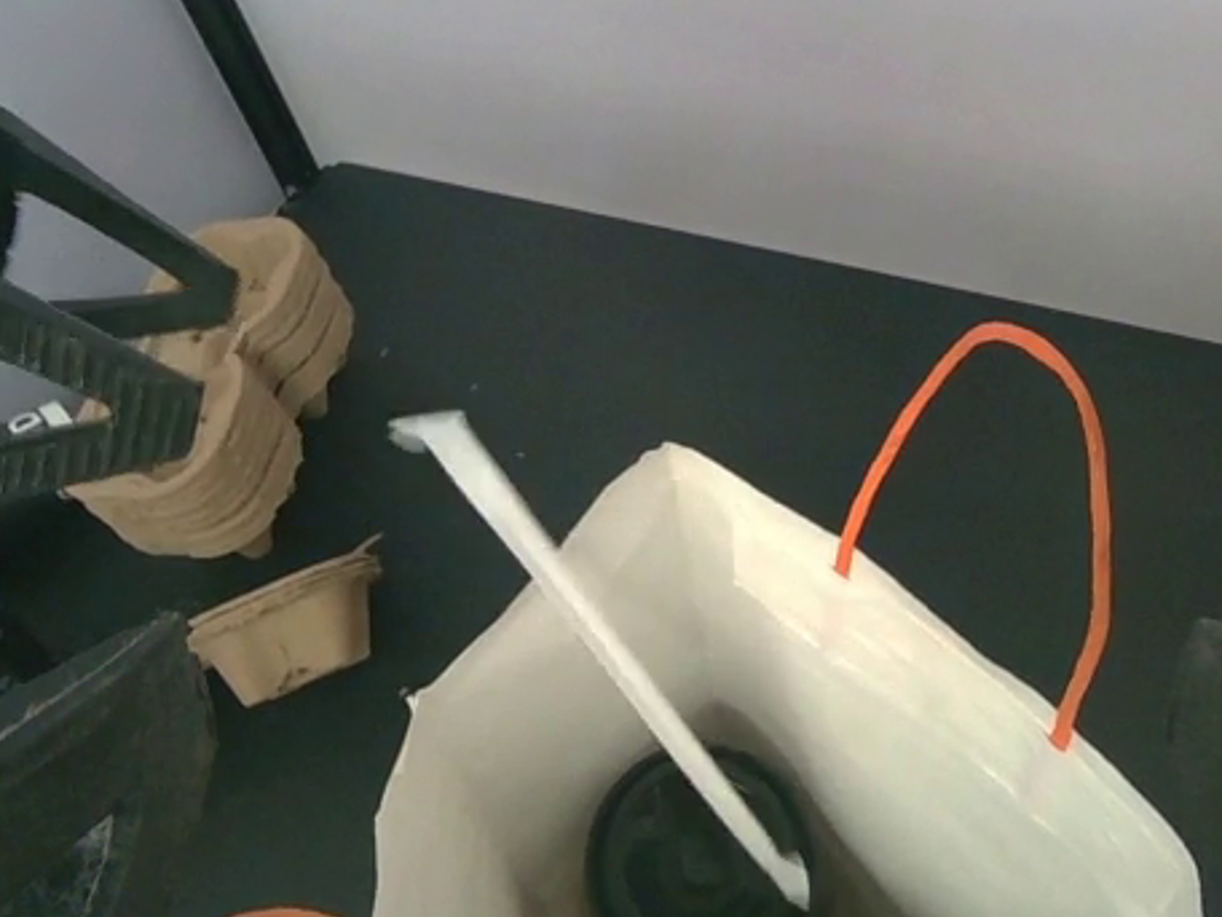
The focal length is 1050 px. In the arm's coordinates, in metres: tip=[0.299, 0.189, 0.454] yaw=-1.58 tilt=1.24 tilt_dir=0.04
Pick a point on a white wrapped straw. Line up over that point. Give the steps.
White wrapped straw: at (590, 620)
Going straight down, the gripper lands: below the picture
Gap right in the picture ≈ -0.058 m
Gap up in the picture ≈ 0.118 m
Picture right, in the arm's axes = (cos(yaw), sin(yaw)) = (cos(-1.58), sin(-1.58)) = (-0.009, -1.000)
Picture up, in the arm's axes = (-sin(yaw), cos(yaw)) = (1.000, -0.009)
Move = gap right × picture right + gap up × picture up = -0.058 × (-0.009, -1.000) + 0.118 × (1.000, -0.009) = (0.119, 0.057) m
Target = tip + move = (0.299, 0.189) + (0.119, 0.057) = (0.418, 0.246) m
Length of the move = √(0.119² + 0.057²) = 0.132 m
Lined up already (within 0.02 m)? 0.132 ≥ 0.02, so no
